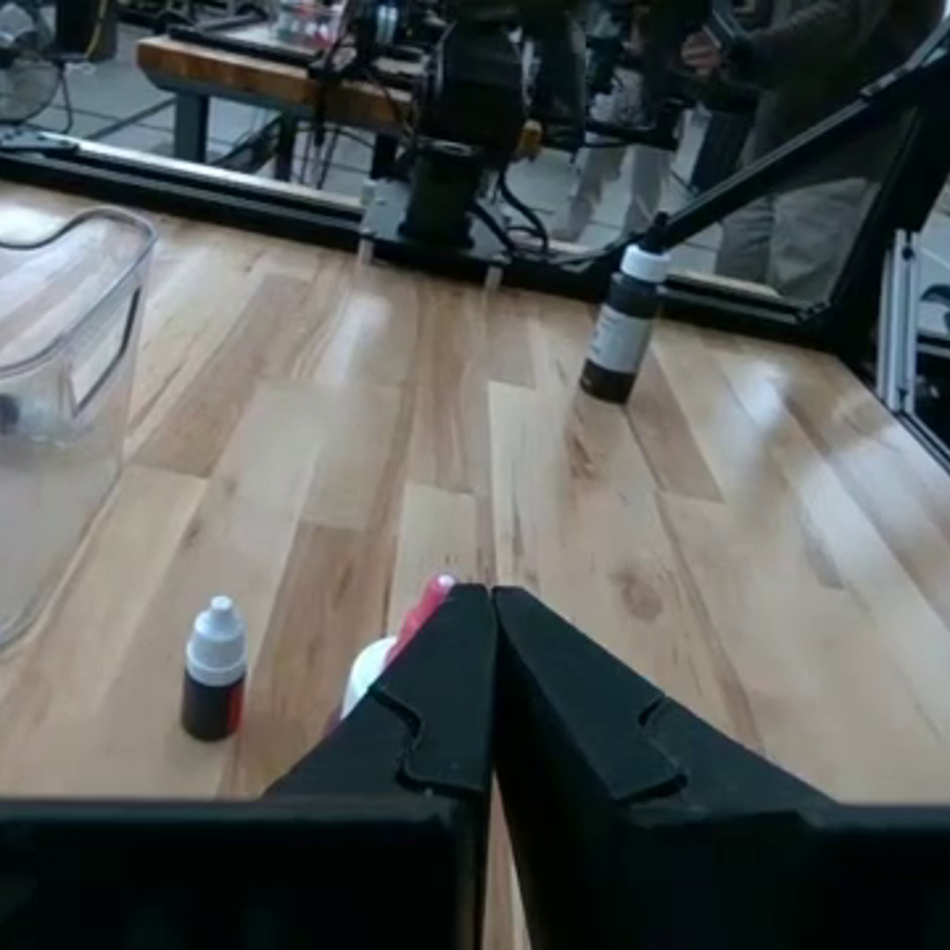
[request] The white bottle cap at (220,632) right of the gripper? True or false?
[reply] False
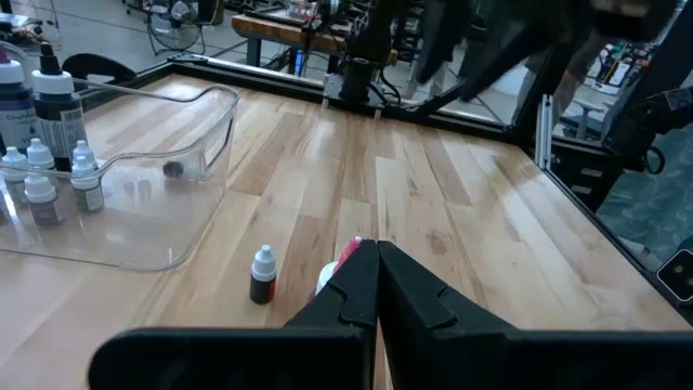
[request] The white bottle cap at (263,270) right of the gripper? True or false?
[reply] False
